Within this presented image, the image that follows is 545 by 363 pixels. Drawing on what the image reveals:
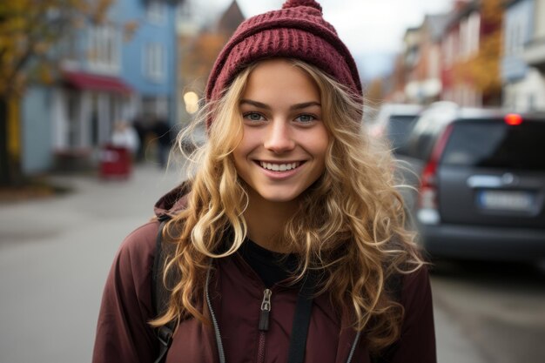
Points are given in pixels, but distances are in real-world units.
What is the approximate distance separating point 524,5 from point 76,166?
768 inches

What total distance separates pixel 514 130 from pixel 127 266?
20.4 feet

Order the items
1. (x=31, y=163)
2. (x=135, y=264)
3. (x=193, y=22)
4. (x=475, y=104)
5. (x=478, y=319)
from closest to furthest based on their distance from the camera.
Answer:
(x=135, y=264) → (x=478, y=319) → (x=31, y=163) → (x=475, y=104) → (x=193, y=22)

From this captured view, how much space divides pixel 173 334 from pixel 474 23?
134 ft

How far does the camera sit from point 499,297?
669cm

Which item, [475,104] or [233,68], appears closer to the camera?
[233,68]

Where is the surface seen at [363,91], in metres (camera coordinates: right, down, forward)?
(0.32, -0.31, 2.19)

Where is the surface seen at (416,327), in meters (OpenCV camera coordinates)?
(0.46, 0.47, 2.02)

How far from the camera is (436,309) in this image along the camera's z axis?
6.22 metres

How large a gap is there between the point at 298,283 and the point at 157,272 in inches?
17.2

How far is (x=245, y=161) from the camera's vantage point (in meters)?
2.00

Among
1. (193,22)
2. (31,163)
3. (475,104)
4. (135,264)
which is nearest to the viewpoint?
(135,264)

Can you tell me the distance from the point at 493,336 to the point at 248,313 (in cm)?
418

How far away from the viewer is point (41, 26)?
14281mm

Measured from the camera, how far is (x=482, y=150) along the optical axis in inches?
282

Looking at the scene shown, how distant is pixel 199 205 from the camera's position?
2.07 meters

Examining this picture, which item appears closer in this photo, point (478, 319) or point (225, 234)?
point (225, 234)

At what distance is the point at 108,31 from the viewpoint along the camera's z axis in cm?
2852

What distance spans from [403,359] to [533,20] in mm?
26677

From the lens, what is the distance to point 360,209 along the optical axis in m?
2.12

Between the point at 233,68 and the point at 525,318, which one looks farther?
the point at 525,318

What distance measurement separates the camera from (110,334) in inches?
74.5

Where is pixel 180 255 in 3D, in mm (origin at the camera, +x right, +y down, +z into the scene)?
(-276, 223, 1887)
